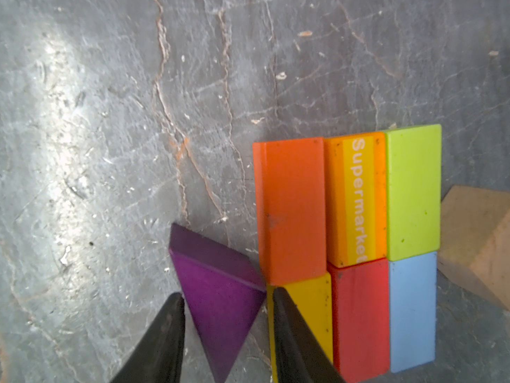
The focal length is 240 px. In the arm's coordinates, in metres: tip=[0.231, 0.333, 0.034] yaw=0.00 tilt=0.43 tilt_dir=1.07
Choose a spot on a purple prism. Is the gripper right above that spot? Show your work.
Purple prism: at (215, 302)
Going straight down, the gripper lands at: (227, 312)
Offset right in the picture ≈ -0.006 m
Offset up in the picture ≈ 0.009 m
Picture right, in the arm's axes = (cos(yaw), sin(yaw)) = (cos(0.00), sin(0.00)) = (1.000, 0.000)
Picture up, in the arm's axes = (-sin(yaw), cos(yaw)) = (0.000, 1.000)
Move = offset right × picture right + offset up × picture up = -0.006 × (1.000, 0.000) + 0.009 × (0.000, 1.000) = (-0.006, 0.009) m
Goal = tip + move = (0.231, 0.333) + (-0.006, 0.009) = (0.225, 0.342) m
Distance to move = √((-0.006)² + 0.009²) = 0.011 m
Lined up (within 0.02 m)? 0.011 < 0.02, so yes
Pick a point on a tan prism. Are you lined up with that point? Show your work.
Tan prism: at (478, 244)
Going straight down, the gripper lands at: (227, 312)
Offset right in the picture ≈ 0.119 m
Offset up in the picture ≈ 0.020 m
Picture right, in the arm's axes = (cos(yaw), sin(yaw)) = (cos(0.00), sin(0.00)) = (1.000, 0.000)
Picture up, in the arm's axes = (-sin(yaw), cos(yaw)) = (0.000, 1.000)
Move = offset right × picture right + offset up × picture up = 0.119 × (1.000, 0.000) + 0.020 × (0.000, 1.000) = (0.119, 0.020) m
Goal = tip + move = (0.231, 0.333) + (0.119, 0.020) = (0.350, 0.353) m
Distance to move = √(0.119² + 0.020²) = 0.121 m
Lined up (within 0.02 m)? 0.121 ≥ 0.02, so no
